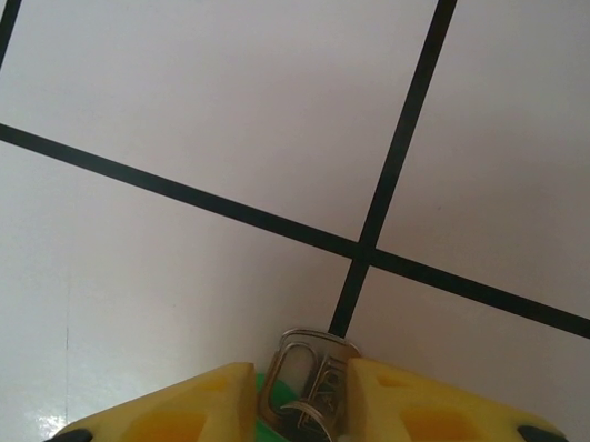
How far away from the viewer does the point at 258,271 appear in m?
0.100

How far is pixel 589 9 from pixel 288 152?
7.1 cm

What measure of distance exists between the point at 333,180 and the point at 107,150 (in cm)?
5.4

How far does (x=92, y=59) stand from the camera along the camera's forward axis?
10.4cm

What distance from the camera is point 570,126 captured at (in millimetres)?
93

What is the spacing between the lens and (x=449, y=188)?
0.314ft

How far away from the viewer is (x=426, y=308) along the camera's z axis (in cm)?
9.6

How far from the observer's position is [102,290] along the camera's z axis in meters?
0.104

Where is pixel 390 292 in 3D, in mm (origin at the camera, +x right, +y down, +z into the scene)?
(21, 16, 97)

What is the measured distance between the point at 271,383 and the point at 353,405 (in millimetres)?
22

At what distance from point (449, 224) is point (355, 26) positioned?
0.049 meters

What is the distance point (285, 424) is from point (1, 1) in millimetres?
122

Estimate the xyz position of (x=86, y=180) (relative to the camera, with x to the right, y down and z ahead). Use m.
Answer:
(-0.050, -0.010, 0.104)

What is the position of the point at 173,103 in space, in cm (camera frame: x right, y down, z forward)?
(-2.8, -2.7, 10.2)

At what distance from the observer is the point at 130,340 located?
0.103 metres

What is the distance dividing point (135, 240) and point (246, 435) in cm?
5.1

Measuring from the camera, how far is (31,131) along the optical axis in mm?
106

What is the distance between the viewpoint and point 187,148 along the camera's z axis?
0.334ft
